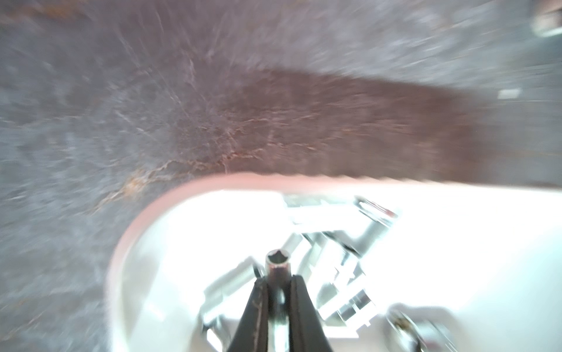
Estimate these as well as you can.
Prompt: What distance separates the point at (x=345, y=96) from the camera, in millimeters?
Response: The camera is 133 mm from the point at (x=345, y=96).

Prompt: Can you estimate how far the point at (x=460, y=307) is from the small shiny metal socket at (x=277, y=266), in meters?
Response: Approximately 0.191 m.

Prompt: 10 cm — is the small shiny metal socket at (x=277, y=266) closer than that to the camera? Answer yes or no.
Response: Yes.

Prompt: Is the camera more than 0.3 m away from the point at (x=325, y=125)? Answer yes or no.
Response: No.

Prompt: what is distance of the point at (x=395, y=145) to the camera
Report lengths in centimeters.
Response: 14.2 cm, roughly.

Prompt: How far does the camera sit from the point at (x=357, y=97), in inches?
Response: It's 5.3 in away.

